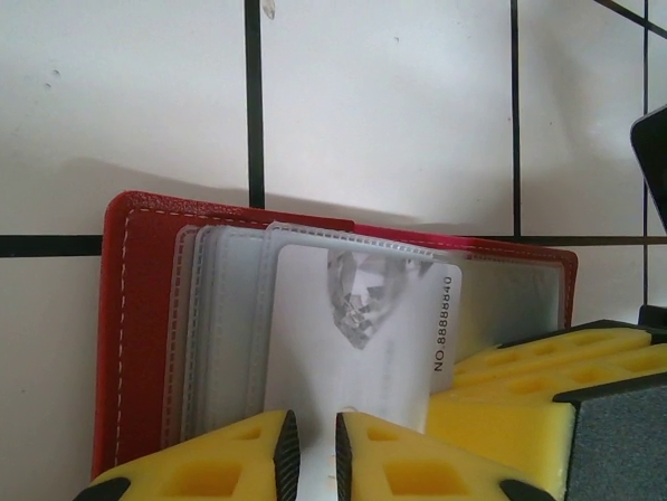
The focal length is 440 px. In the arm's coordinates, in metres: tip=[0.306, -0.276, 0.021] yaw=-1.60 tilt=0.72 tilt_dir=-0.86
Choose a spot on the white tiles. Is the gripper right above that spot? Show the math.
White tiles: at (378, 101)
Going straight down, the gripper lands at: (306, 428)
Offset right in the image ≈ 0.031 m
Offset up in the image ≈ 0.081 m
Image right, in the arm's axes = (cos(yaw), sin(yaw)) = (cos(-1.60), sin(-1.60)) = (-0.029, -1.000)
Image up, in the arm's axes = (-sin(yaw), cos(yaw)) = (1.000, -0.029)
Move = offset right * image right + offset up * image up = 0.031 * (-0.029, -1.000) + 0.081 * (1.000, -0.029) = (0.080, -0.033) m
New position = tip + move = (0.306, -0.276) + (0.080, -0.033) = (0.386, -0.309) m
Length of the move = sqrt(0.080^2 + (-0.033)^2) = 0.087 m
Lined up (within 0.02 m)? 0.087 >= 0.02, so no
